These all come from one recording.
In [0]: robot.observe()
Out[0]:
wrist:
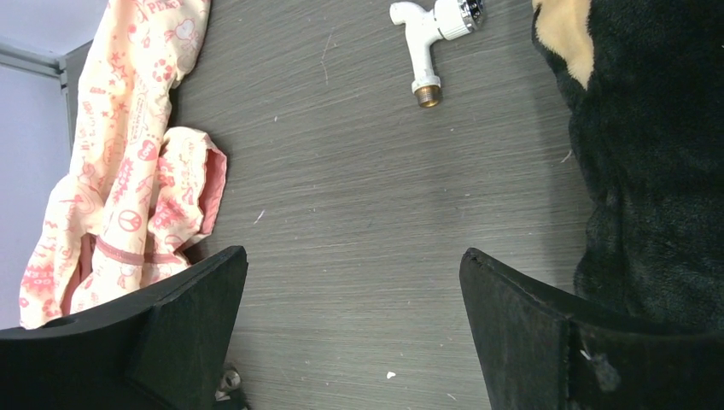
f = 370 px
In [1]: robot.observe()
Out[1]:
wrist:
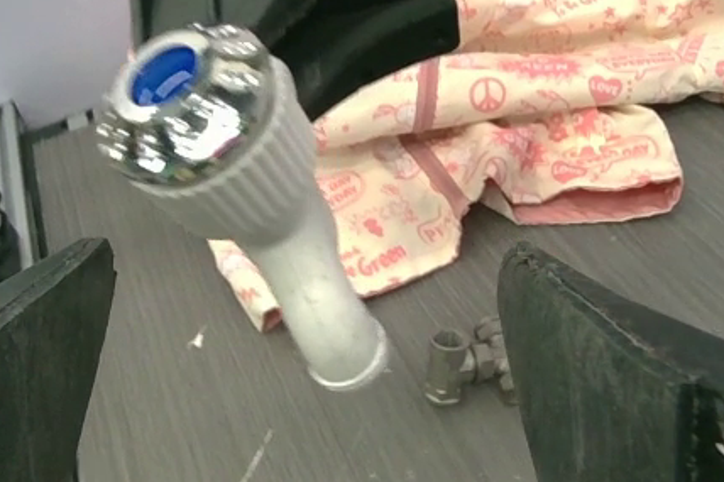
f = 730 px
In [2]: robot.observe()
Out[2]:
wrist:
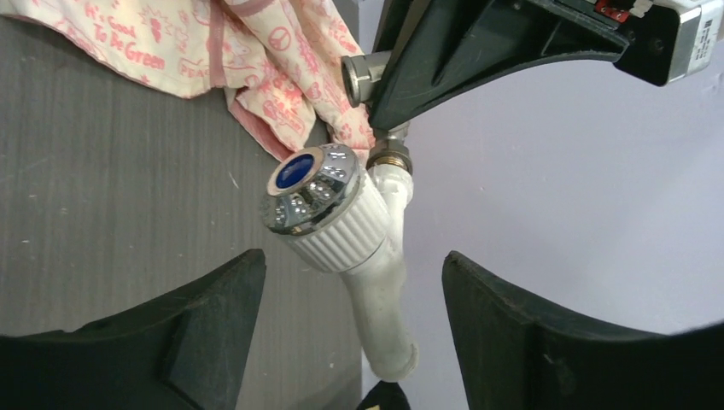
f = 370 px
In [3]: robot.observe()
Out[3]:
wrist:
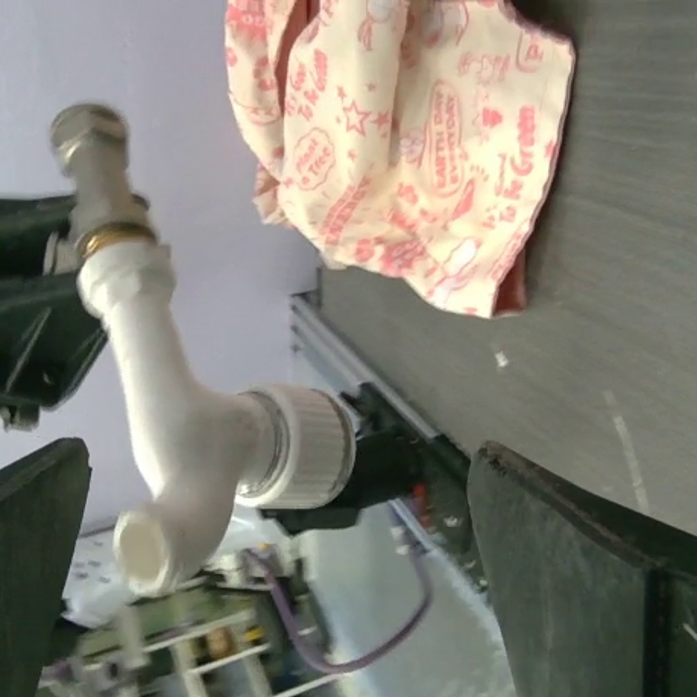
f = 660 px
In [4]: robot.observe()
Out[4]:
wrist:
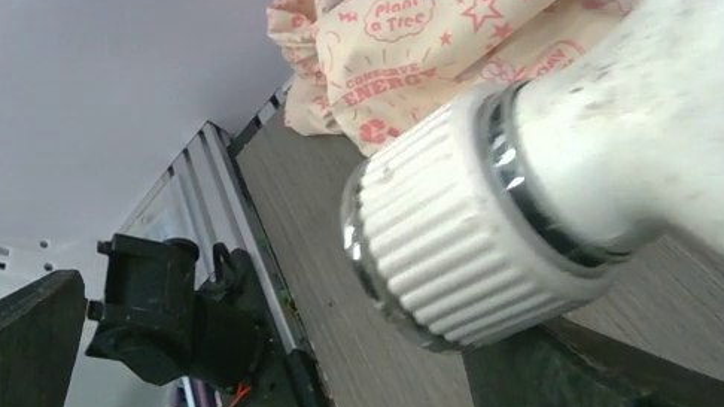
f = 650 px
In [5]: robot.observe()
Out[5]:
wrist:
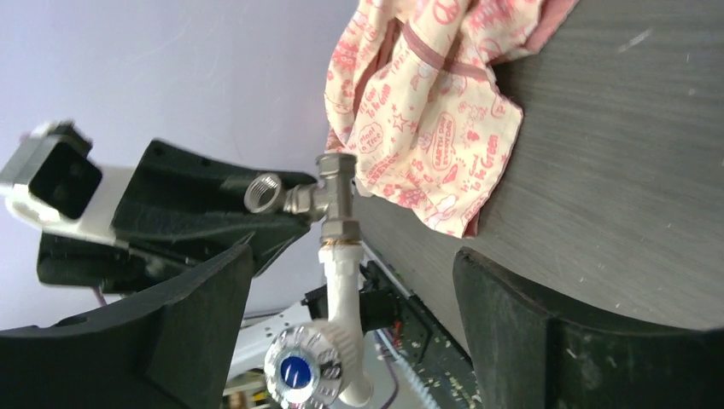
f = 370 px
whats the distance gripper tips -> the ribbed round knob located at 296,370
5.5 cm.
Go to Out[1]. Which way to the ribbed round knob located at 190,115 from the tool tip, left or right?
Left.
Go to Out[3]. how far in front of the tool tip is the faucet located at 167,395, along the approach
1.9 cm.
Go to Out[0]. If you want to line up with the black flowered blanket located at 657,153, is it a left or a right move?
Right.
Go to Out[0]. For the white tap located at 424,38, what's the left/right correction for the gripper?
6.7 cm right.
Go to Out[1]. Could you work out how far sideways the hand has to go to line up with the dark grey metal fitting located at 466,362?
9.8 cm right.
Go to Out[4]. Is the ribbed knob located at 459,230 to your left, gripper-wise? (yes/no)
No.
